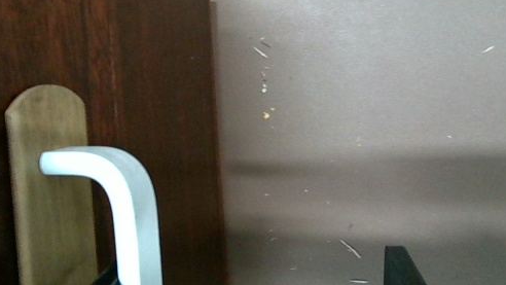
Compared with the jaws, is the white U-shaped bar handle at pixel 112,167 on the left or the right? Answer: Left
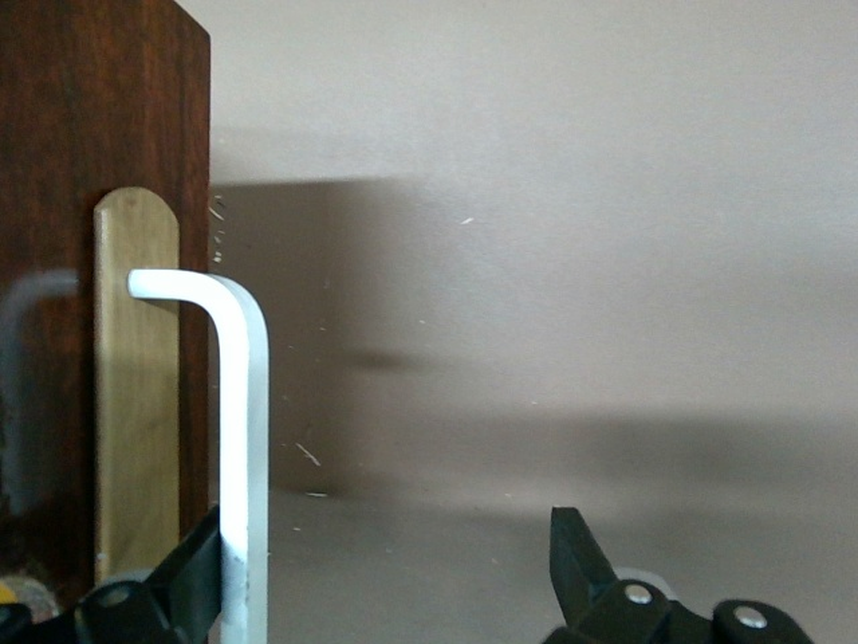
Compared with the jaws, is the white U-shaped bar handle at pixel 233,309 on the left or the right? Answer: Left
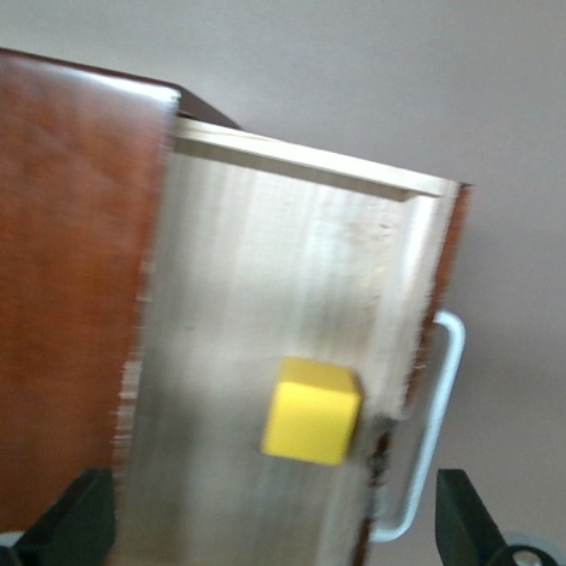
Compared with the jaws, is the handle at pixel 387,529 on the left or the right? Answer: Right
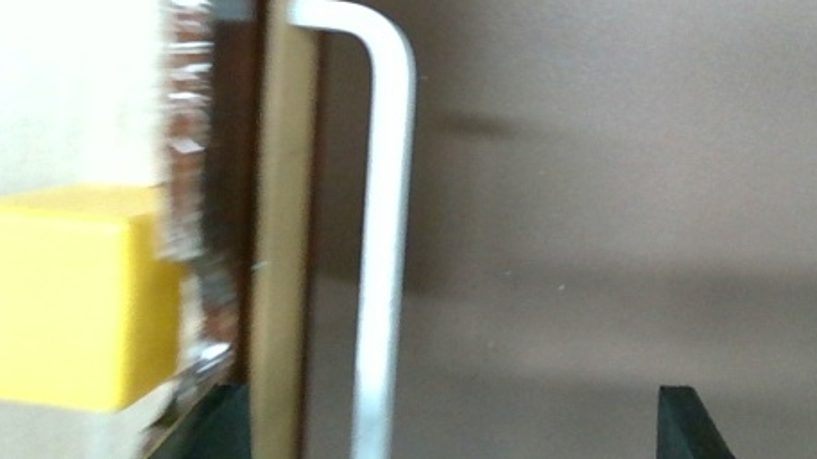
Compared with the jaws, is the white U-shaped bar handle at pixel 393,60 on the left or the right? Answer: Left
